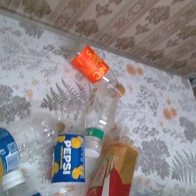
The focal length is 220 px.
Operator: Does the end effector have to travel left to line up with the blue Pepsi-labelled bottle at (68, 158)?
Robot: Yep.
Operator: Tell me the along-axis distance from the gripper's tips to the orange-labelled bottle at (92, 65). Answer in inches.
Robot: 15.0 in.
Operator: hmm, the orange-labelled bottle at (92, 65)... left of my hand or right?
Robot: Left.
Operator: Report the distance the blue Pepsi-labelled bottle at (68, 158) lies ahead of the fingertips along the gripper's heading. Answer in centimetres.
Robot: 19.2 cm.
